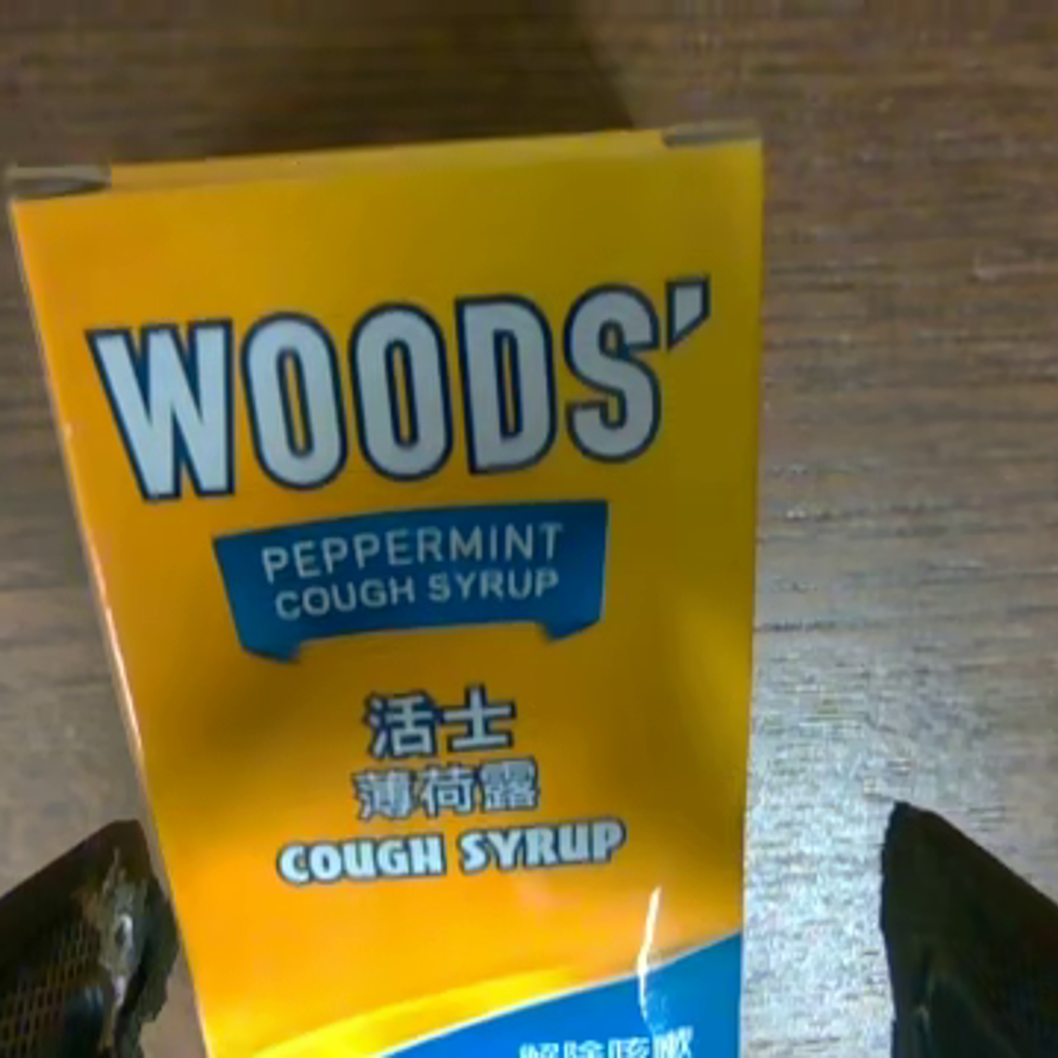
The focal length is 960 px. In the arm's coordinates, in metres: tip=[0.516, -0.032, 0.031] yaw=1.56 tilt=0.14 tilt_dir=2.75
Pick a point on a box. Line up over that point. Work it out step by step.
Box: at (433, 530)
Going straight down, the gripper lands at: (477, 875)
Error right in the picture ≈ -0.004 m
Error up in the picture ≈ 0.038 m
Picture right, in the arm's axes = (cos(yaw), sin(yaw)) = (cos(1.56), sin(1.56)) = (0.011, 1.000)
Picture up, in the arm's axes = (-sin(yaw), cos(yaw)) = (-1.000, 0.011)
Move = error right × picture right + error up × picture up = -0.004 × (0.011, 1.000) + 0.038 × (-1.000, 0.011) = (-0.038, -0.004) m
New position = tip + move = (0.516, -0.032) + (-0.038, -0.004) = (0.478, -0.036) m
Length of the move = √((-0.038)² + (-0.004)²) = 0.038 m
Lined up before the move (within 0.02 m)? 0.038 ≥ 0.02, so no
